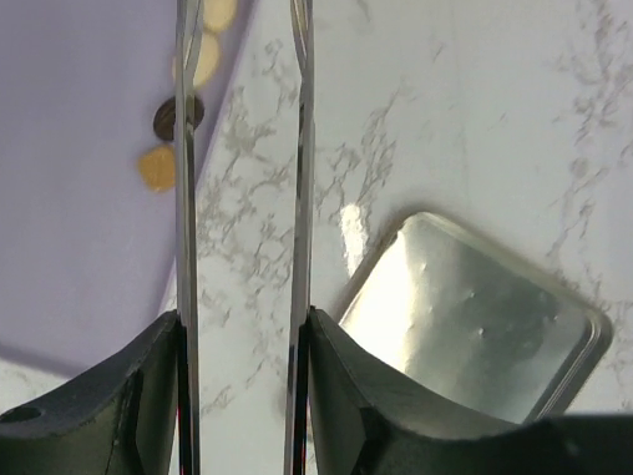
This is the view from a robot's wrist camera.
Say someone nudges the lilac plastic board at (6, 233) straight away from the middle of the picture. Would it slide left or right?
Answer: Left.
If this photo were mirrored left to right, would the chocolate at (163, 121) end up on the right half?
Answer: Yes.
